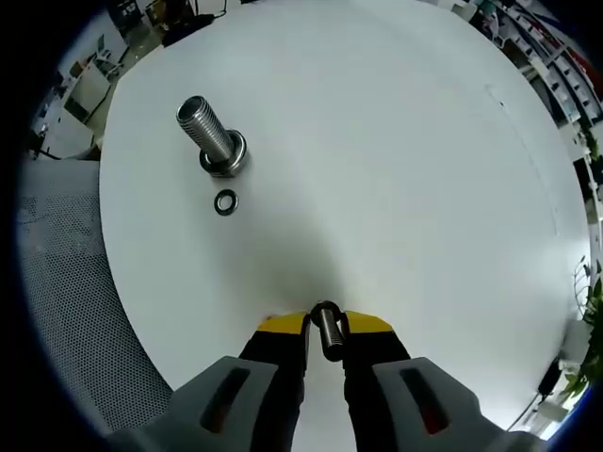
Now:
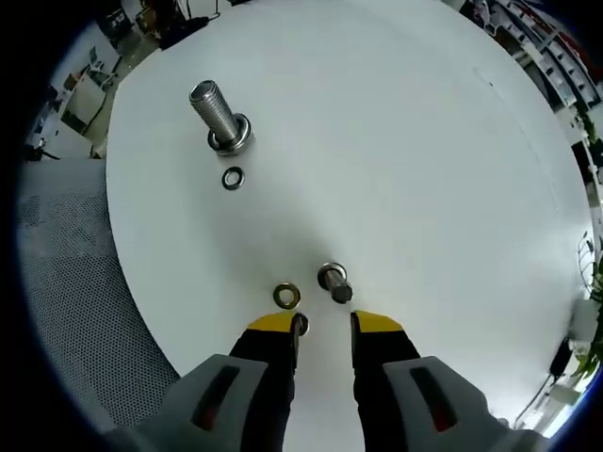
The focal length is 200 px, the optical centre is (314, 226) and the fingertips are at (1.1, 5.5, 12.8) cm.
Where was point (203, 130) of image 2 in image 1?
[196, 148]
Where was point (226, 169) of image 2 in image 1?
[219, 191]
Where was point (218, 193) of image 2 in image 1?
[211, 217]
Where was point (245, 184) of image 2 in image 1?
[239, 208]
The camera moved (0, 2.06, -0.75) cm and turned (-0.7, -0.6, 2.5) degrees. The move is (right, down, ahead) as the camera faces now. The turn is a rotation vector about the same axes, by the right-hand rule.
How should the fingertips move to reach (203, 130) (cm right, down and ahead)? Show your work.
Same point in image 1: (196, 148)
Lens distortion: too large to triangulate
Estimated depth: about 15.2 cm
Right of the camera: about -10.5 cm
Down from the camera: about -9.1 cm
From the fingertips = (right, down, depth) - fingertips = (-10.5, -9.1, 15.2) - (1.1, 5.5, 12.8) = (-11.6, -14.6, 2.4) cm
Would closing now pinch that exact spot? no
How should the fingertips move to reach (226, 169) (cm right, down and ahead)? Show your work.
Same point in image 1: (219, 191)
Lens distortion: too large to triangulate
Estimated depth: about 14.7 cm
Right of the camera: about -7.2 cm
Down from the camera: about -4.7 cm
From the fingertips = (right, down, depth) - fingertips = (-7.2, -4.7, 14.7) - (1.1, 5.5, 12.8) = (-8.3, -10.2, 1.9) cm
Would closing now pinch that exact spot? no
